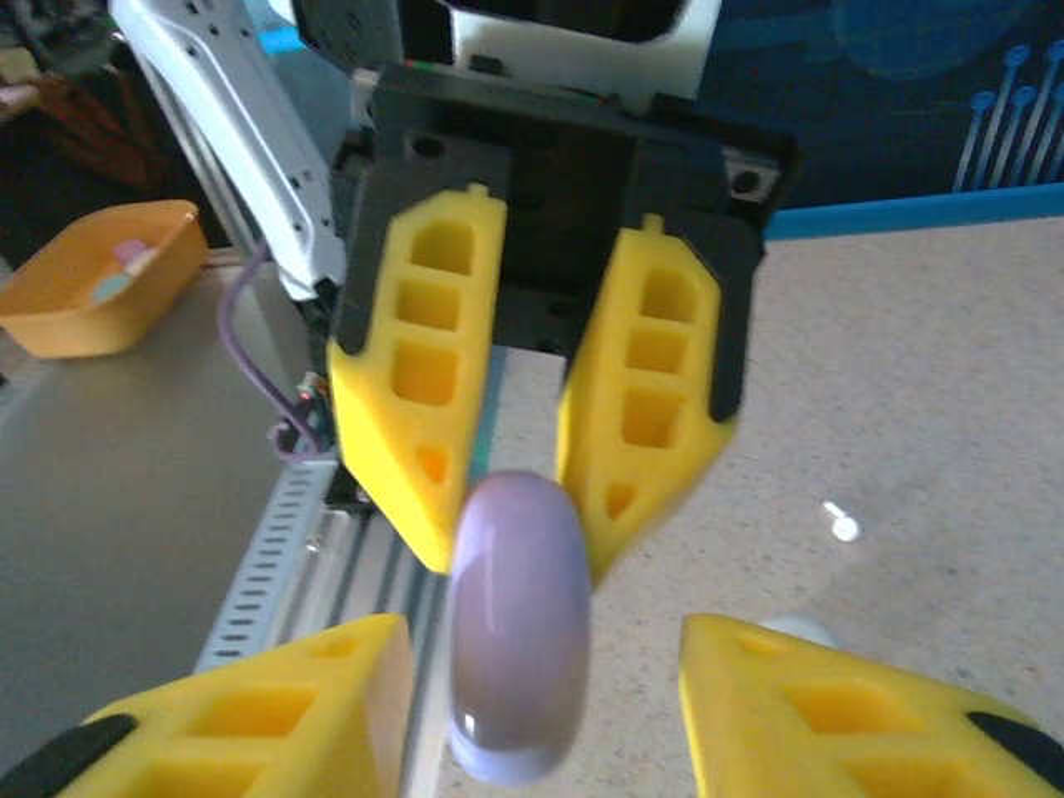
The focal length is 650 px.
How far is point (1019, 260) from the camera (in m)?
0.595
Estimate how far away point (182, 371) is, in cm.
66.0
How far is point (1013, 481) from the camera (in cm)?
42.5
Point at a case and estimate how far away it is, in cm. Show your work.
Position in the image: (519, 640)
Edges: (451, 628), (591, 628)
Size in pixels = 591 - 451 = 140 px
Real size ≈ 1.9 cm
Depth = focal length × real size / size in pixels = 650 × 1.9 / 140 = 8.8 cm
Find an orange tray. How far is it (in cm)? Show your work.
Position in the image: (100, 275)
Edges: (26, 350), (193, 206)
Size in pixels = √((193 - 26)² + (350 - 206)²) = 221 px
Real size ≈ 25.2 cm
Depth = focal length × real size / size in pixels = 650 × 25.2 / 221 = 74.1 cm
